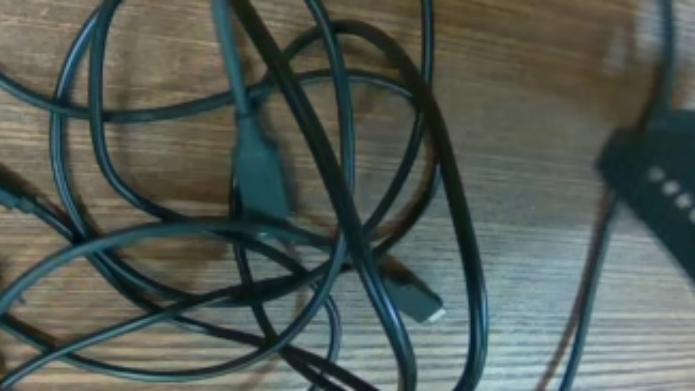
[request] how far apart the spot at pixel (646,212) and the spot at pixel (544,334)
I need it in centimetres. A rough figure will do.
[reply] Close to 10 centimetres.
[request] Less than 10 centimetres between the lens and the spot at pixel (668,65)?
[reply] no
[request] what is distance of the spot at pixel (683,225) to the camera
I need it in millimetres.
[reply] Roughly 197 millimetres from the viewpoint.
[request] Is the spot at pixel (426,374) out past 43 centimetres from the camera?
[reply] no
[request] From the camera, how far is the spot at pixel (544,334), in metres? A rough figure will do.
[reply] I'd estimate 0.29 metres.
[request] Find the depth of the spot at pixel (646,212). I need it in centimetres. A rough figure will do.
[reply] It's roughly 20 centimetres from the lens.
